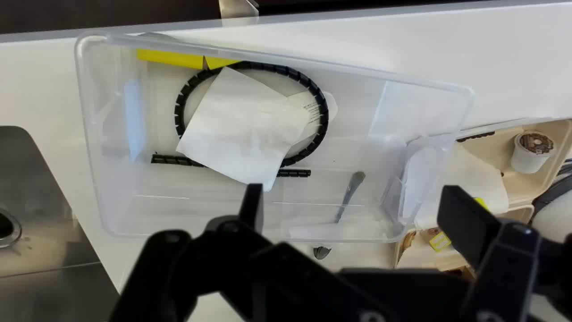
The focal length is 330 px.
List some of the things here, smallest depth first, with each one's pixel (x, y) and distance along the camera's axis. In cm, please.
- yellow object: [195, 61], 34.7 cm
- yellow object: [212, 63], 35.1 cm
- white paper sheet: [242, 129], 40.0 cm
- clear plastic bin: [390, 137], 44.6 cm
- beige tray: [496, 149], 48.4 cm
- white paper sheet: [479, 179], 50.1 cm
- black plastic utensil: [320, 252], 53.6 cm

